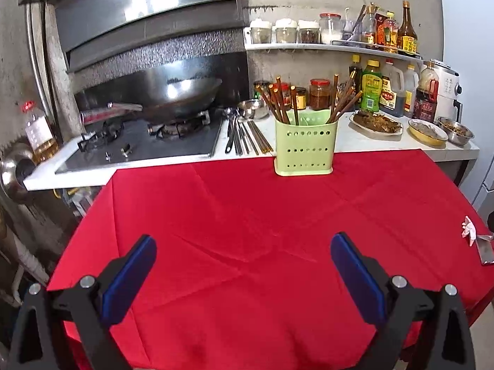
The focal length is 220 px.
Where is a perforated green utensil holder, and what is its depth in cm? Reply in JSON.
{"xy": [305, 147], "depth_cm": 45.9}
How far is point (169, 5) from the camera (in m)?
0.618
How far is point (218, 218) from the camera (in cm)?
41.4
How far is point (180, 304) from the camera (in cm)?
27.2
